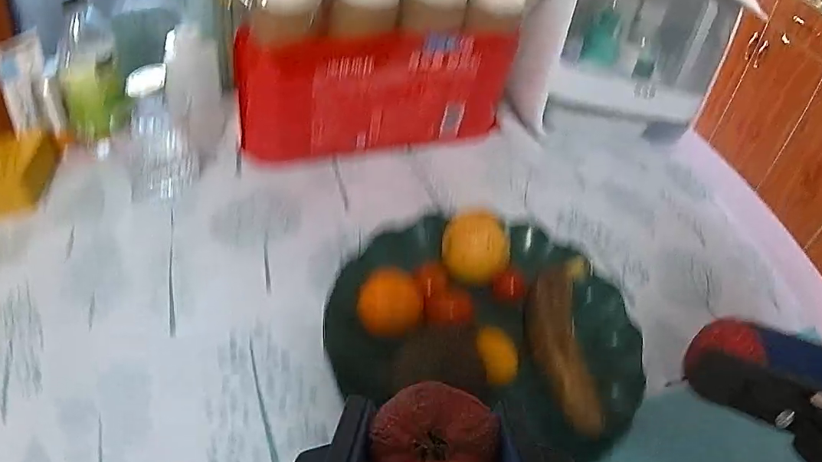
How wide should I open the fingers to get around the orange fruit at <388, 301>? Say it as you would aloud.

five centimetres

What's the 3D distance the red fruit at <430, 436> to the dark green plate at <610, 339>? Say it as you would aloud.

twenty-nine centimetres

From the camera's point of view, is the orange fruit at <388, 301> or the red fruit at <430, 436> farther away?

the orange fruit

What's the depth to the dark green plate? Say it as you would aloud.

thirty-five centimetres

